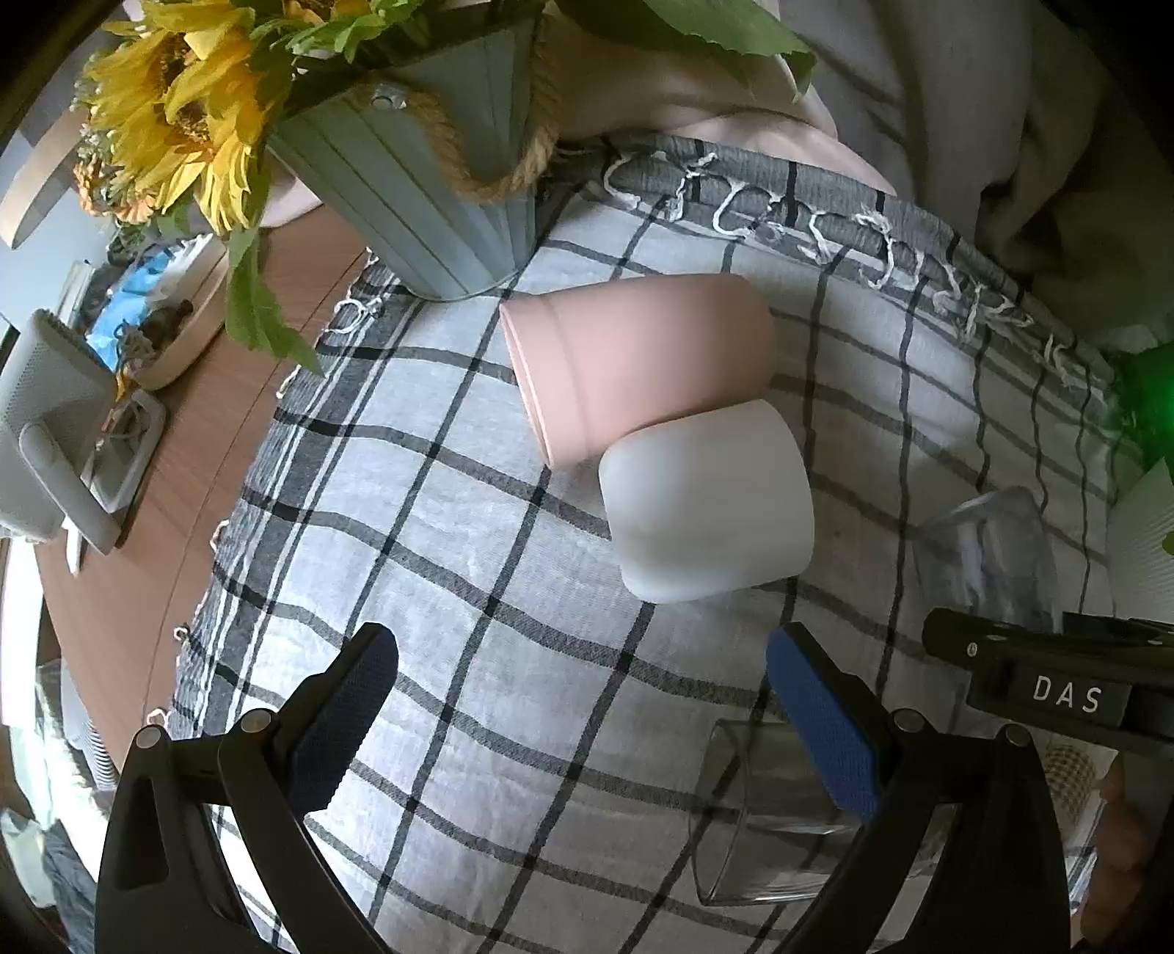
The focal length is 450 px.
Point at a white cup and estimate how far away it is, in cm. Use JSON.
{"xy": [705, 500], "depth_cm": 13.5}
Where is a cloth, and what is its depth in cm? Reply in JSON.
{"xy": [441, 514], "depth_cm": 20.6}
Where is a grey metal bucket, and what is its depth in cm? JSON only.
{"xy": [434, 199], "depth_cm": 17.1}
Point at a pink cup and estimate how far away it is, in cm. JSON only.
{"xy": [639, 360], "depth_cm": 15.4}
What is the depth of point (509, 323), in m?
0.150
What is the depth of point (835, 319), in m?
0.221
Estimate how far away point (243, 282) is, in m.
0.124
